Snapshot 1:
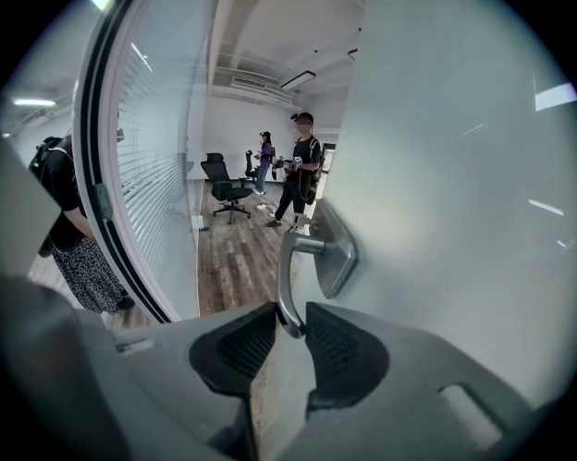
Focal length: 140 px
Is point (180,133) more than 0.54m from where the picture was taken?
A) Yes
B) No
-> A
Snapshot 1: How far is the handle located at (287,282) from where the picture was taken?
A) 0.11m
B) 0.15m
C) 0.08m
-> A
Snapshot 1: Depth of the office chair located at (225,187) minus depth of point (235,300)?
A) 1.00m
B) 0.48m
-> A
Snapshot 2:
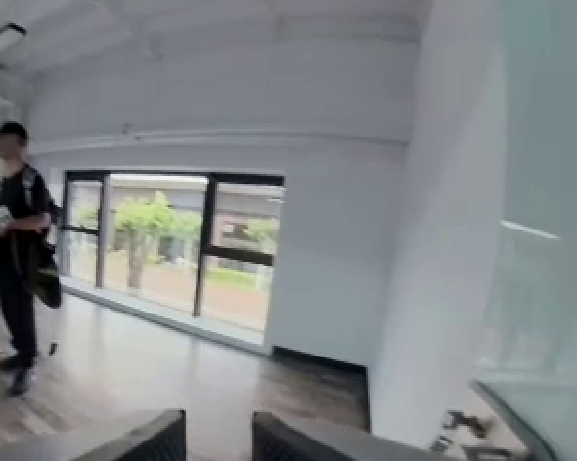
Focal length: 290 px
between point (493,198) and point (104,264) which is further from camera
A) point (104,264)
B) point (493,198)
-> A
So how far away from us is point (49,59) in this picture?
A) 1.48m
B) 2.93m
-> B
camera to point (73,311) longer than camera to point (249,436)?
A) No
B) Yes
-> B
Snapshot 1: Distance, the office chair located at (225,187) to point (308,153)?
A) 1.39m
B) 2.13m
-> A
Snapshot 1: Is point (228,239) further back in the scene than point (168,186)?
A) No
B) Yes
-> B
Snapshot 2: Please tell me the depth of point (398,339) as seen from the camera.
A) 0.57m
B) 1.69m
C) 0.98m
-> B
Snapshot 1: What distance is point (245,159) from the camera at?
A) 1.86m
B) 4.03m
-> B
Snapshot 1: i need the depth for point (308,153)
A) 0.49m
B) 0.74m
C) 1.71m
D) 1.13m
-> C
